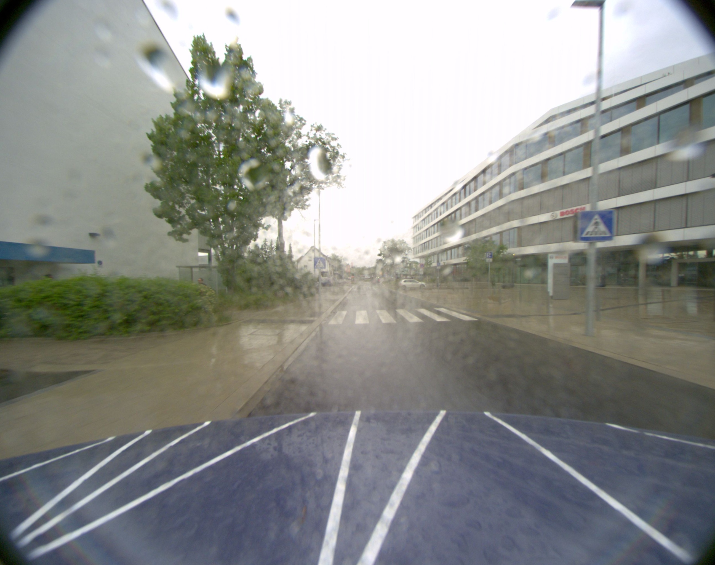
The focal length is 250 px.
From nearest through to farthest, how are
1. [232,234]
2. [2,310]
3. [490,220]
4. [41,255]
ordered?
[2,310], [41,255], [232,234], [490,220]

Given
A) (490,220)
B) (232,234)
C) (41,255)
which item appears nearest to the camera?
(41,255)

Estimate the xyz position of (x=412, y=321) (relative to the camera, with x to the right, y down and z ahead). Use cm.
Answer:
(215, 144, 1007)

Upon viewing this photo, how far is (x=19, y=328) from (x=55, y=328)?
3.49 feet

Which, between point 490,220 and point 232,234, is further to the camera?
point 490,220

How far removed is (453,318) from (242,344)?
797cm

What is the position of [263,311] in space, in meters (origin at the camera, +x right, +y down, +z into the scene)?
(-4.99, 1.38, 13.17)

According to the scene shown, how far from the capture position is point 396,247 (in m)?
76.9

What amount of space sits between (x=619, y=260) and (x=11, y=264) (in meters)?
52.6

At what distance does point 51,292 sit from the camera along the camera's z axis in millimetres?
6312

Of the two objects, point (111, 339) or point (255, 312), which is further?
point (255, 312)

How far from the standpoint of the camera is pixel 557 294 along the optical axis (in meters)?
15.9

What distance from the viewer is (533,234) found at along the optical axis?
36069 millimetres

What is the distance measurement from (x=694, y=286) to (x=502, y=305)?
28.3m

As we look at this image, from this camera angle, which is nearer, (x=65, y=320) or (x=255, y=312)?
(x=65, y=320)

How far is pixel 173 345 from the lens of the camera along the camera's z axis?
255 inches

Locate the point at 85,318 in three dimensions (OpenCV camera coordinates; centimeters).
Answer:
(-676, 82, 621)

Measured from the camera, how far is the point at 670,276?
89.4 ft

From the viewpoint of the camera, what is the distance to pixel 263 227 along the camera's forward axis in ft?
53.5

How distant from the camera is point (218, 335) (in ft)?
28.3

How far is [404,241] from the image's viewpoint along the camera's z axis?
7935cm

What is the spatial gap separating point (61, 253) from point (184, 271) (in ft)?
23.2

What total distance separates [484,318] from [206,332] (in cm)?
1014
